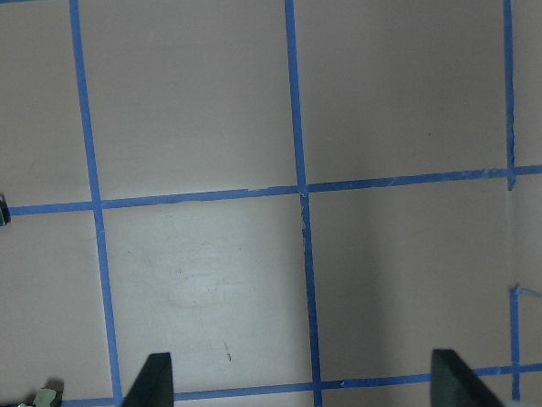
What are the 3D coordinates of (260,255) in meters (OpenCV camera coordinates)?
(-0.012, 0.061, 0.500)

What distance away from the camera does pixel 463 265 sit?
1.653 feet

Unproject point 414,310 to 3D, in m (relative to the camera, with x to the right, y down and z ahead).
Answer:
(0.172, 0.129, 0.508)

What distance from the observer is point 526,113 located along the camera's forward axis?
1.609 feet

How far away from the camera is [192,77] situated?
0.482 meters

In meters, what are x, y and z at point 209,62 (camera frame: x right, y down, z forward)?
(-0.070, -0.160, 0.481)

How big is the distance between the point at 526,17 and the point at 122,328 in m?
0.591

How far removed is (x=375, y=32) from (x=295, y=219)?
23.1 centimetres

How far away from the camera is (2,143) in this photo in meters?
0.485

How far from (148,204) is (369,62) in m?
0.302

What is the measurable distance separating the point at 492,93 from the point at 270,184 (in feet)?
0.901

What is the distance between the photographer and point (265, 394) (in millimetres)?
514

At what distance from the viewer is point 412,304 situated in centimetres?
50.7

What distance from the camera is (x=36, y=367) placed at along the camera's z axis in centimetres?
50.7

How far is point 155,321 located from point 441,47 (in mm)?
460

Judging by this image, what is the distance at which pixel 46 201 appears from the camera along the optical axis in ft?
1.613

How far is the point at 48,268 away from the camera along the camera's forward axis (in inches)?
19.60

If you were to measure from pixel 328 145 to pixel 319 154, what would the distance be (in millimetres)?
15
